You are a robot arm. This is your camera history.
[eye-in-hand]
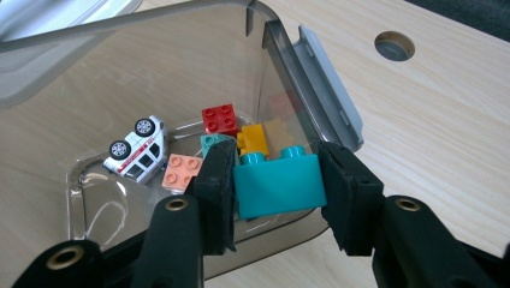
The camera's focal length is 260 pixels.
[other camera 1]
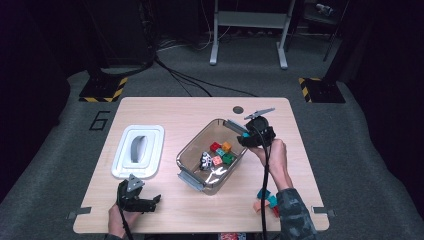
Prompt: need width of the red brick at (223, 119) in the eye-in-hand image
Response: 3 centimeters.

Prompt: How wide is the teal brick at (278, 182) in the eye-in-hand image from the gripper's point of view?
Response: 2 centimeters.

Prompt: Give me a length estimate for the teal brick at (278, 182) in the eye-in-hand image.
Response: 3 centimeters.

